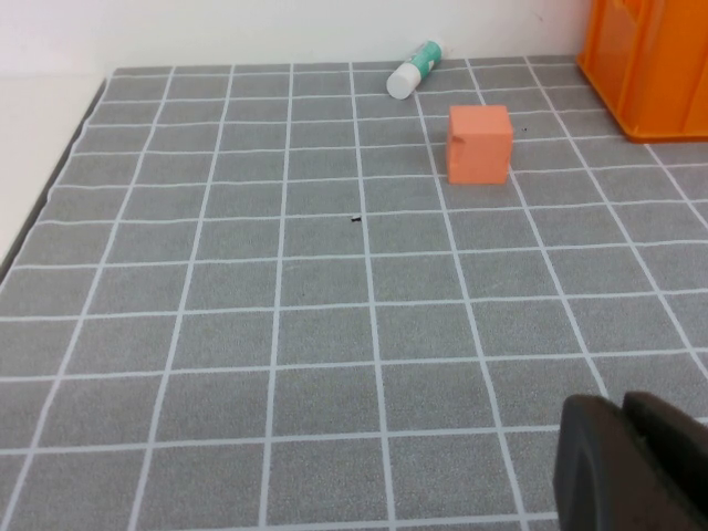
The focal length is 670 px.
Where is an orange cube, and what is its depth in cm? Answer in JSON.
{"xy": [480, 132], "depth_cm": 37.0}
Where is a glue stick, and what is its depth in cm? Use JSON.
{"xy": [412, 72], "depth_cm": 47.6}
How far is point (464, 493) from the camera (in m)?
0.238
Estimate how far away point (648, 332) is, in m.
0.296
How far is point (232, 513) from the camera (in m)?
0.234
